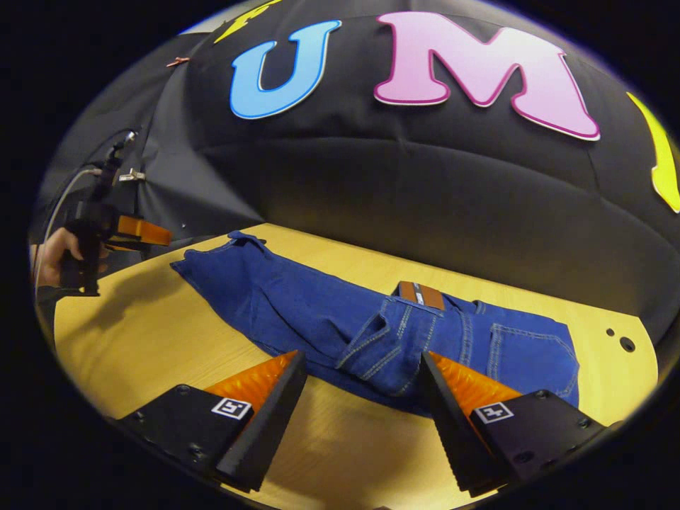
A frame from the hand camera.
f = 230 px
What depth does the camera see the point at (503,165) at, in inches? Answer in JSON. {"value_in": 9.6}
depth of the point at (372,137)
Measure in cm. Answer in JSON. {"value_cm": 33.9}
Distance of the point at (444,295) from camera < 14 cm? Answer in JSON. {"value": false}
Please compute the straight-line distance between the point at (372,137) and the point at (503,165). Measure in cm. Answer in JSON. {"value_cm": 22.0}
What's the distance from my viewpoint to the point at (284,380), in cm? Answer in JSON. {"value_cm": 10.2}
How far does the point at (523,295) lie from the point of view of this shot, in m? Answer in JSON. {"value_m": 0.310}
